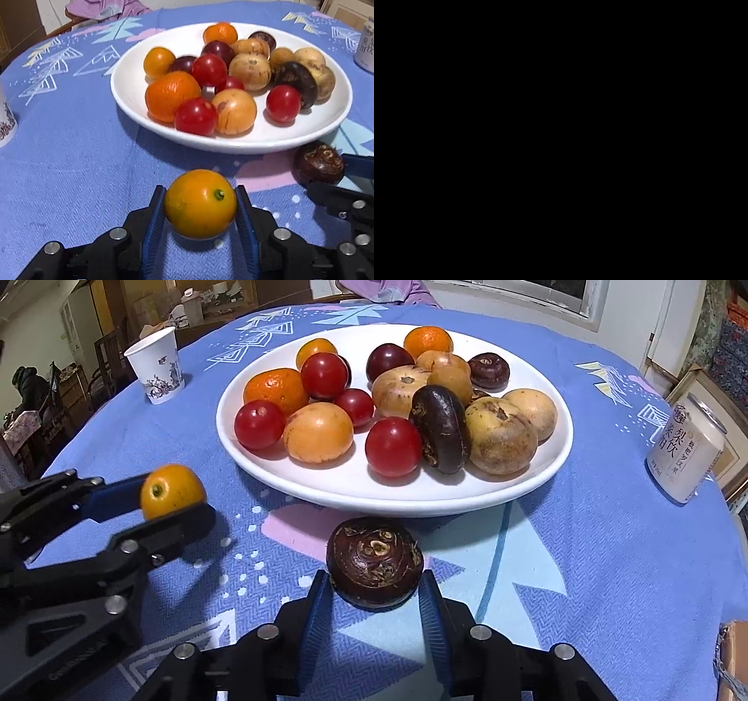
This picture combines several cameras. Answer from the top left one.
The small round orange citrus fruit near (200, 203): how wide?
About 0.036 m.
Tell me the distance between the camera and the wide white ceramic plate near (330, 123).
About 0.151 m.
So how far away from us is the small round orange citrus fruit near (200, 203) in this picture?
About 0.097 m.
